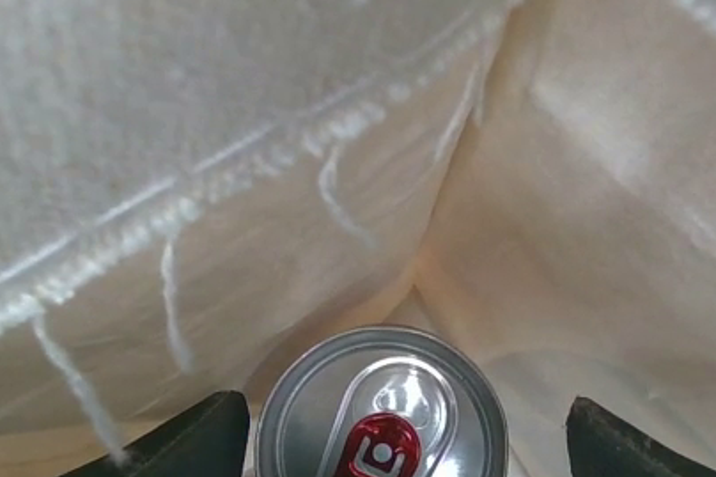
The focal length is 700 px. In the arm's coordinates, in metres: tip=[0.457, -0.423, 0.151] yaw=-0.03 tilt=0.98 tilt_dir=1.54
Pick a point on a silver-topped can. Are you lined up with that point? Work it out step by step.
Silver-topped can: at (380, 435)
Going straight down, the gripper lands at: (401, 409)
Offset right in the image ≈ -0.004 m
Offset up in the image ≈ -0.005 m
Image right, in the arm's axes = (cos(yaw), sin(yaw)) = (cos(-0.03), sin(-0.03)) = (1.000, -0.030)
Image up, in the arm's axes = (-sin(yaw), cos(yaw)) = (0.030, 1.000)
Move = offset right · image right + offset up · image up = -0.004 · (1.000, -0.030) + (-0.005) · (0.030, 1.000) = (-0.004, -0.005) m
Goal = tip + move = (0.457, -0.423) + (-0.004, -0.005) = (0.453, -0.428) m
Distance to move = √((-0.004)² + (-0.005)²) = 0.006 m
Lined up (within 0.02 m)? 0.006 < 0.02, so yes
